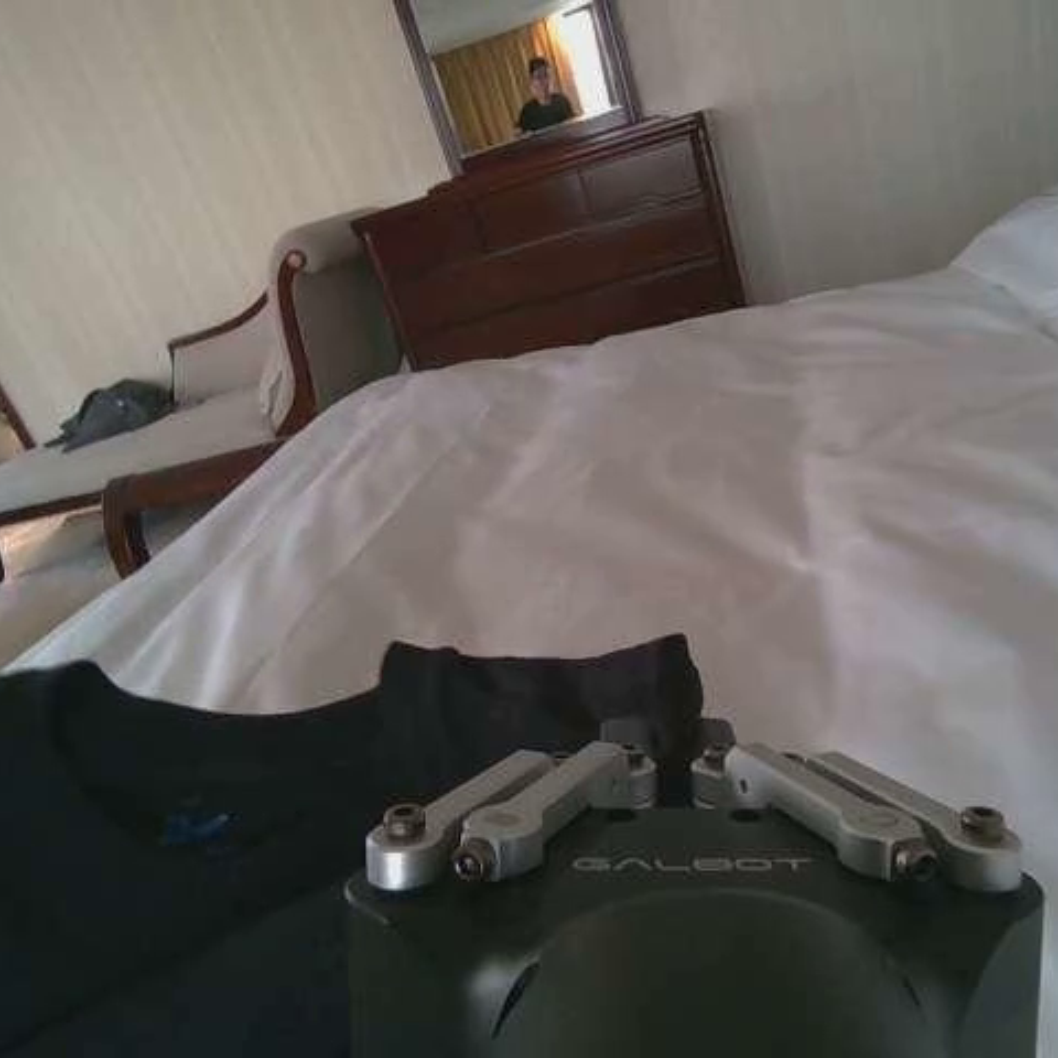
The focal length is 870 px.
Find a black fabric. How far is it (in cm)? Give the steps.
Position in the image: (128, 406)
Edges: (59, 427), (168, 391)
Size in pixels = sqrt((168 - 59)^2 + (427 - 391)^2) = 115 px
Real size ≈ 44.8 cm
Distance = focal length * real size / size in pixels = 870 * 44.8 / 115 = 338.9 cm
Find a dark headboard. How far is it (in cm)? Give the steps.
Position in the image: (583, 241)
Edges: (384, 288), (721, 206)
Size in pixels = sqrt((721 - 384)^2 + (288 - 206)^2) = 347 px
Real size ≈ 112.3 cm
Distance = focal length * real size / size in pixels = 870 * 112.3 / 347 = 281.6 cm
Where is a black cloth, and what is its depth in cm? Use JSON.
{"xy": [538, 115], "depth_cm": 294.0}
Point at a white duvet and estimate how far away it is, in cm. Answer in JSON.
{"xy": [951, 545], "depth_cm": 49.7}
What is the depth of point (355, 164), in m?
3.119
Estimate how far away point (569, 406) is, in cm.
97.8
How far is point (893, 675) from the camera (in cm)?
42.4
